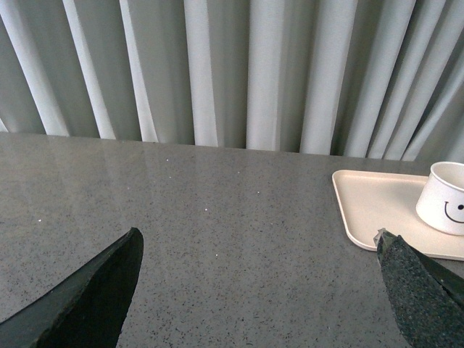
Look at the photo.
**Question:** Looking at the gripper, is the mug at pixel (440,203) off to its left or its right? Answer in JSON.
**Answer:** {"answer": "right"}

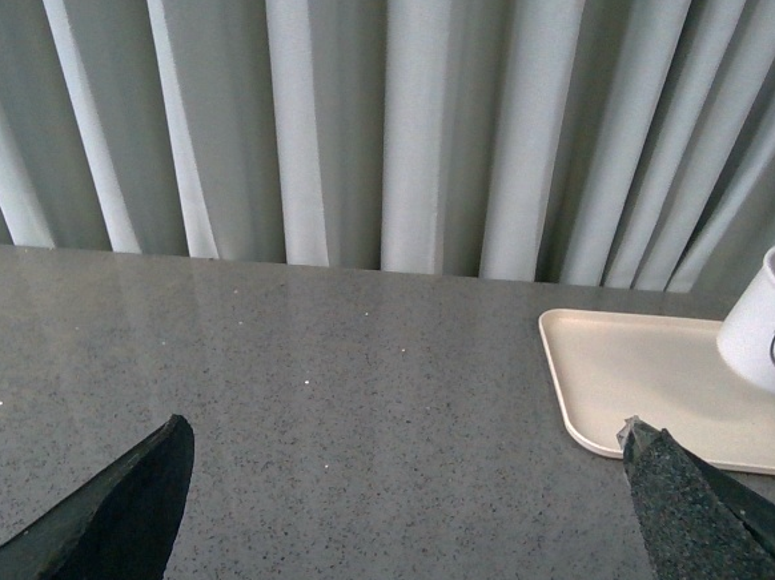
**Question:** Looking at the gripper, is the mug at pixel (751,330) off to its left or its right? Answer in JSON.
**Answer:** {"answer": "right"}

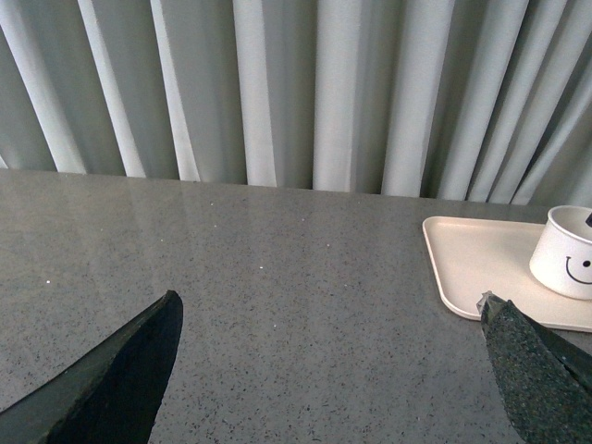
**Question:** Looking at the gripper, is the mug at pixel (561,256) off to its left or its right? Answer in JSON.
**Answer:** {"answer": "right"}

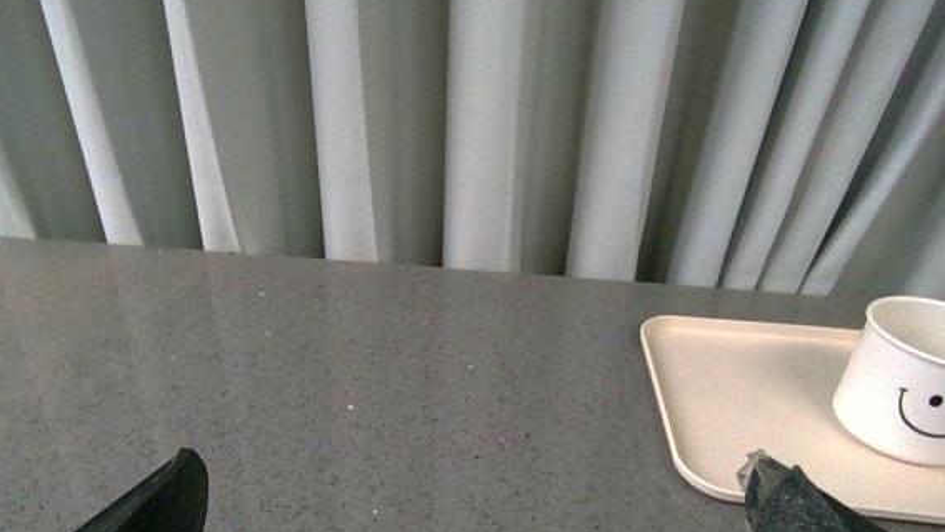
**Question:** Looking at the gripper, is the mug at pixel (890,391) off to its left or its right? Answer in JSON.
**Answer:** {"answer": "right"}

